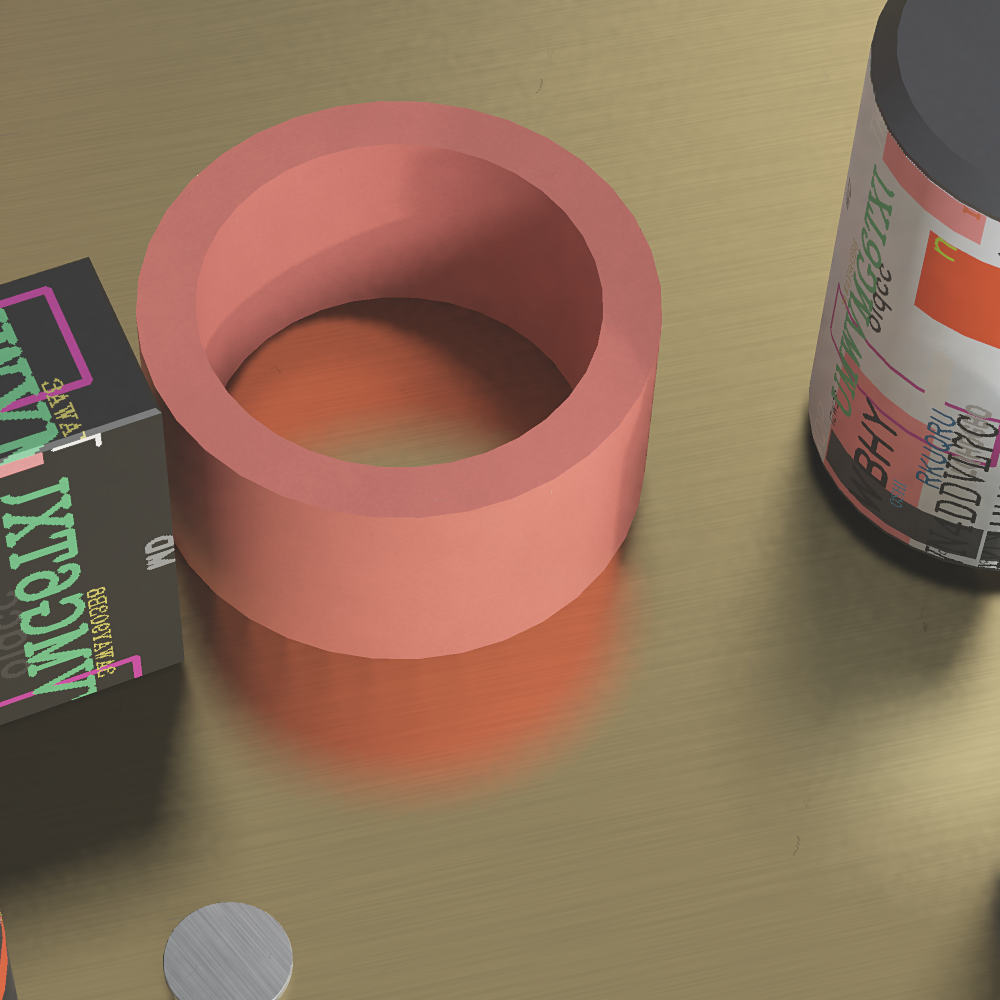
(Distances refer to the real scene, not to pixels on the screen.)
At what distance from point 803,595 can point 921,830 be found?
0.055m

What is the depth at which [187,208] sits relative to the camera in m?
0.629

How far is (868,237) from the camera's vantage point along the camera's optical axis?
1.948 ft

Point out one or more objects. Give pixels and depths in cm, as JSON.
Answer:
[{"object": "coin", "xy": [228, 955], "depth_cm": 59.2}]

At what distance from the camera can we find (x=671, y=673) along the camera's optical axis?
630 mm

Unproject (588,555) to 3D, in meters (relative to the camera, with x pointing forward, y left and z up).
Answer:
(0.631, -0.017, -0.011)

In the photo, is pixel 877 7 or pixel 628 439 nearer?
pixel 628 439

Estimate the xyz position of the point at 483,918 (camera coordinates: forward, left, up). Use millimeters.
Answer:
(600, 3, -76)

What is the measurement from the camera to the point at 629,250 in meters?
0.626

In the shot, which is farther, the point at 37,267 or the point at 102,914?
the point at 37,267

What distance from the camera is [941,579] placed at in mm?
644

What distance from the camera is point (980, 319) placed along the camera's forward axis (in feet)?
1.906

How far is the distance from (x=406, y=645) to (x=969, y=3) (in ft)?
0.520

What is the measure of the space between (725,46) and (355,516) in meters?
0.181

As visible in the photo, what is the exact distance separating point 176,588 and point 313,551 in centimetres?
2.6

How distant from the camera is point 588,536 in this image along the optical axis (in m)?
0.624

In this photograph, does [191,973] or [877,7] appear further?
[877,7]

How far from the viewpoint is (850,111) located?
2.333 ft
